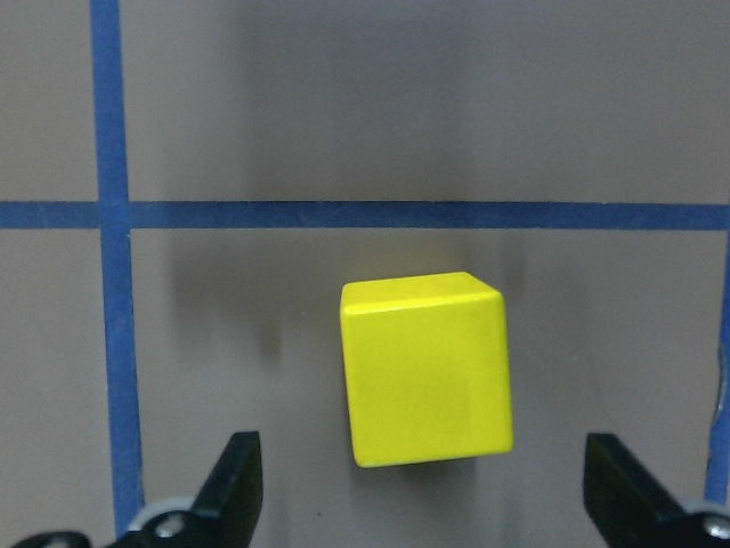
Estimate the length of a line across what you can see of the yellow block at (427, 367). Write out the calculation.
Physical size ~ 4.7 cm
Opposite edges: (345, 376), (506, 360)
Size in the image = sqrt((506 - 345)**2 + (376 - 360)**2) = 162 px
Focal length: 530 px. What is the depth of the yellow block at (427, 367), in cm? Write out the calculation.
Depth = focal length * physical size / size in the image = 530 * 4.7 / 162 = 15.4 cm
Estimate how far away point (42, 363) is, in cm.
19.8
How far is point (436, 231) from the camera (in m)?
0.199
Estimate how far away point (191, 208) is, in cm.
19.4
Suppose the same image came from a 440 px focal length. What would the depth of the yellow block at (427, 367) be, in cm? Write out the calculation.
Depth = focal length * physical size / size in the image = 440 * 4.7 / 162 = 12.8 cm
